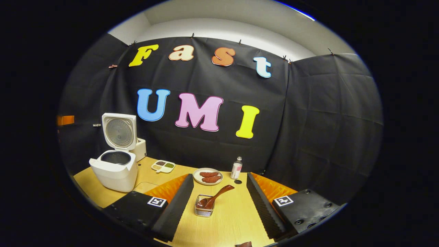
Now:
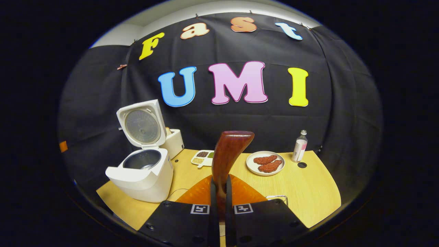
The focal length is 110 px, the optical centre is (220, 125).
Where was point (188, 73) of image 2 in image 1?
[162, 95]
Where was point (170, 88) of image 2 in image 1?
[145, 103]
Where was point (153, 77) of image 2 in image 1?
[134, 88]
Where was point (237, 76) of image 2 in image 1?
[199, 107]
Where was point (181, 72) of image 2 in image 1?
[157, 92]
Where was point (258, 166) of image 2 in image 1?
[202, 177]
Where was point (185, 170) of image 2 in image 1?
[146, 172]
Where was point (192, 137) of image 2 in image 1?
[153, 148]
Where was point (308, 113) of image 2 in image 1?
[251, 143]
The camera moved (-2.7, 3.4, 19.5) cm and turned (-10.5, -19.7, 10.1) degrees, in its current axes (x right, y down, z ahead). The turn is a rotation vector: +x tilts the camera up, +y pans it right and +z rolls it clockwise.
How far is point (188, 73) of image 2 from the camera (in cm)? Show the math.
Match in image 1: (162, 95)
Lens distortion: too large to triangulate
Depth ≈ 65.9 cm
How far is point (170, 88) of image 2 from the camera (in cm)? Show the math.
Match in image 1: (145, 103)
Lens distortion: too large to triangulate
Depth ≈ 70.2 cm
